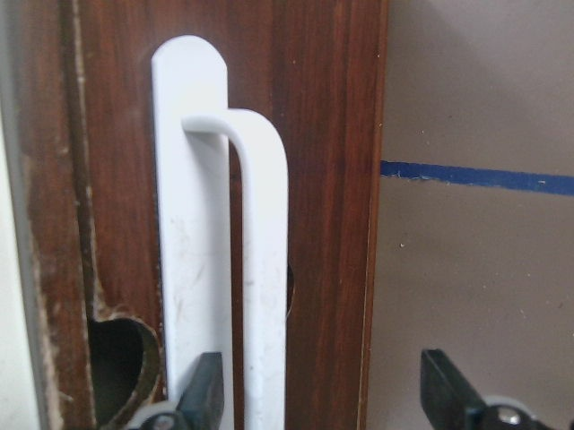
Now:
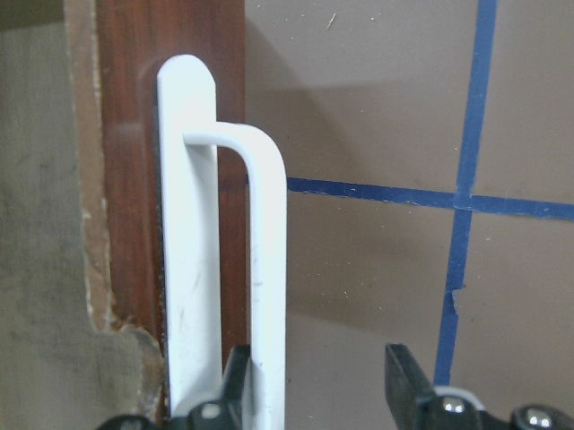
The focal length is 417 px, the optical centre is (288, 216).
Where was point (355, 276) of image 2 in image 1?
[538, 292]
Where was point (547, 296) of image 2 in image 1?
out of view
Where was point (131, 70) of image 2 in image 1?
moved
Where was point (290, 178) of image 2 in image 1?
[448, 167]
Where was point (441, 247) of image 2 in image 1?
out of view
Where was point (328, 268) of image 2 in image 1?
[499, 279]
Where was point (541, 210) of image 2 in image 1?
out of view
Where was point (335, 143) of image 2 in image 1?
[519, 123]
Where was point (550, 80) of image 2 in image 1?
out of view
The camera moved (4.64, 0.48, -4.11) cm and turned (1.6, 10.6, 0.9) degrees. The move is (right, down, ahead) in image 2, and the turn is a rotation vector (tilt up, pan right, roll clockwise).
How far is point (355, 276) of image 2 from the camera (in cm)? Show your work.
Match in image 1: (538, 292)
Lens distortion: small
With the camera's turn undone = (538, 292) rotated by (-1.6, -10.6, -0.9) degrees = (445, 294)
Parallax in x = 445 − 355 = 90 px
Pixels from centre = 445 − 288 = 157 px
Depth = (focal length × move right − pixels from centre × move ahead) ÷ parallax = (417 × 4.64 − 157 × (-4.11)) ÷ 90 = (1934.88 − (-645.27)) ÷ 90 = 2580.15 ÷ 90 = 28.7 cm
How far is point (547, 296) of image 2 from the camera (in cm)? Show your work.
Match in image 1: out of view, so can't triangulate
Depth by eye ≈ 23.4 cm
